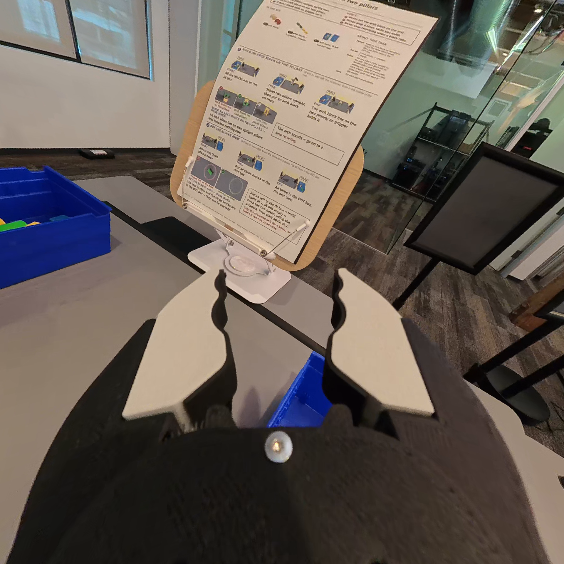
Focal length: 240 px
How far away does the grey table near column 76, row 320 sit from the point where this was shot? A rough figure will do. 37 cm.
Given 100 cm, is the dark mat near column 171, row 228 nearer the camera than that? Answer yes or no. Yes.
Is pixel column 100, row 117 or the stand near column 274, row 122 the nearer one? The stand near column 274, row 122.
